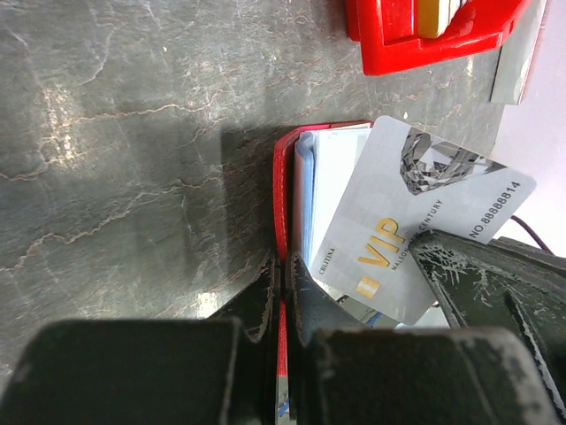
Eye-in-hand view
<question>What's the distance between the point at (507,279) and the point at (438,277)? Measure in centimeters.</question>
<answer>2.2 cm</answer>
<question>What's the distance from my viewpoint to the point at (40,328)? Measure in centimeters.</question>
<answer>11.6 cm</answer>
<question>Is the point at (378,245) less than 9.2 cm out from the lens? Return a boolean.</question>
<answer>false</answer>
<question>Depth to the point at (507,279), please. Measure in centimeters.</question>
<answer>11.9 cm</answer>
